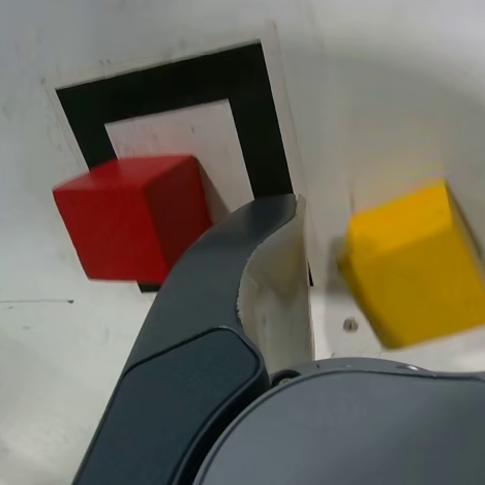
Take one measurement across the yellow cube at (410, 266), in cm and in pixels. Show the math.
True size ≈ 5.4 cm
Edges: (385, 204), (439, 337)
Size in pixels = √((439 − 385)² + (337 − 204)²) = 144 px
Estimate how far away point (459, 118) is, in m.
0.142
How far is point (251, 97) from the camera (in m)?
0.156
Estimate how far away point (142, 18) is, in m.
0.152
